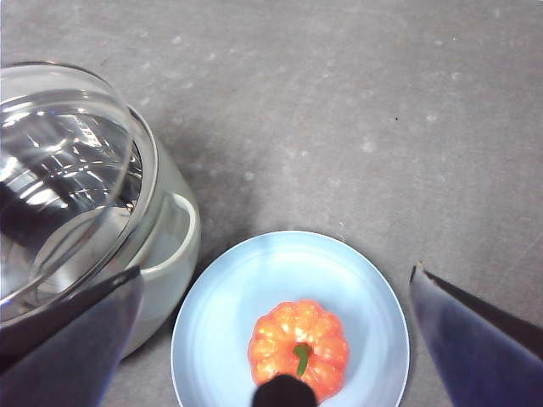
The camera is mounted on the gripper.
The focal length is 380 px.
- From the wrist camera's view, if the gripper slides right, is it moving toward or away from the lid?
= away from
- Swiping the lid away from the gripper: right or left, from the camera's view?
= left
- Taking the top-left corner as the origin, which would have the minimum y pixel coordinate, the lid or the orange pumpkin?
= the lid
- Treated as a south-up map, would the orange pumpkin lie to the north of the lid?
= yes
